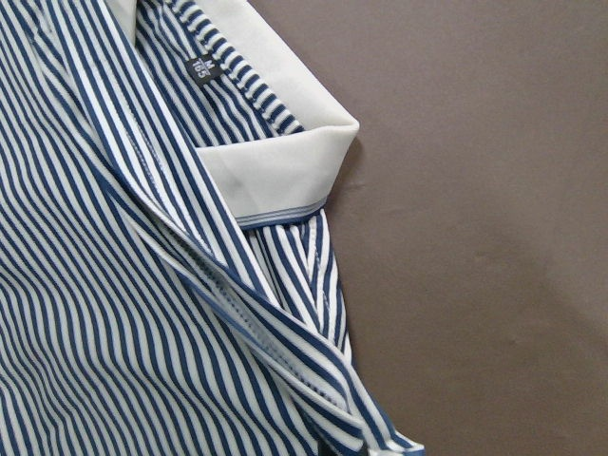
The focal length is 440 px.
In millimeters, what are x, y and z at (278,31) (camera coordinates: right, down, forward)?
(-13, -97, 218)

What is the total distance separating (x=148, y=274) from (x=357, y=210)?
0.451 ft

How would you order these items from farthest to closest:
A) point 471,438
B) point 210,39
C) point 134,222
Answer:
point 134,222
point 210,39
point 471,438

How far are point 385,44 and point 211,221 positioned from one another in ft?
0.422

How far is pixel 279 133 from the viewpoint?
0.676 ft

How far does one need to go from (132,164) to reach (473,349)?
190 mm

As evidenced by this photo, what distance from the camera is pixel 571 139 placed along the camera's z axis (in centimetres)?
18.5

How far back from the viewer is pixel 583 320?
179 mm

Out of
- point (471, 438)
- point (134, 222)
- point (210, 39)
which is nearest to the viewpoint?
point (471, 438)

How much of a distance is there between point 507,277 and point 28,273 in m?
0.286

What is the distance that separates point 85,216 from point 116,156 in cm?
5.3

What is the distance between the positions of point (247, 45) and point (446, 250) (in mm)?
137

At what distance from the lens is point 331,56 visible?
0.691ft

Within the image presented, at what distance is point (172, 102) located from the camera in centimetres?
22.4

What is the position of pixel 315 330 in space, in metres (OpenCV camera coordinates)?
(0.006, 0.058, 0.246)

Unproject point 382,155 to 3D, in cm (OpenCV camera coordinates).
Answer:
(3.5, -3.3, 20.2)

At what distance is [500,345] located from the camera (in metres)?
0.186

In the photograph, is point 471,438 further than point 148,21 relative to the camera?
No

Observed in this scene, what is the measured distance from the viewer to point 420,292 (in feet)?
0.637

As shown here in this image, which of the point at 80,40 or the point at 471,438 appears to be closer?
the point at 471,438

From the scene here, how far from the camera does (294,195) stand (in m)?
0.202

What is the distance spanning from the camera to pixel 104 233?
10.34 inches

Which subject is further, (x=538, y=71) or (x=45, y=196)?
(x=45, y=196)
